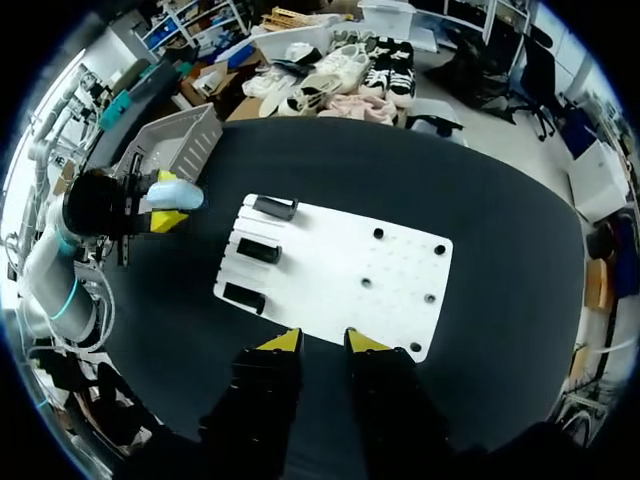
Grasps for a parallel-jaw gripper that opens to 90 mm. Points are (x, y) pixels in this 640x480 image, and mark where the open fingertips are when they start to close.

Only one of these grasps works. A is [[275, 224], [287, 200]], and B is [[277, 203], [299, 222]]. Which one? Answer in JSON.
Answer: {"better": "A", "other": "finger_hits_object"}

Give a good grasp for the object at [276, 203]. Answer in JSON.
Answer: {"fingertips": [[274, 226], [285, 198]]}

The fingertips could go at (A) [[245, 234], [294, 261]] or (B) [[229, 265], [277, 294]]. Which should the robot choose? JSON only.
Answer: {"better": "A", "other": "misses"}

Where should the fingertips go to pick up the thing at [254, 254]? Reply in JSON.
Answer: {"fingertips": [[260, 269], [270, 238]]}

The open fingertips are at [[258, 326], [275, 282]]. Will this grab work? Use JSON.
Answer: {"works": true}

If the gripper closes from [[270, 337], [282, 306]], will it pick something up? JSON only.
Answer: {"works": false, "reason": "slips"}

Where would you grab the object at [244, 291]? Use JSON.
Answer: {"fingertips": [[246, 312], [255, 281]]}

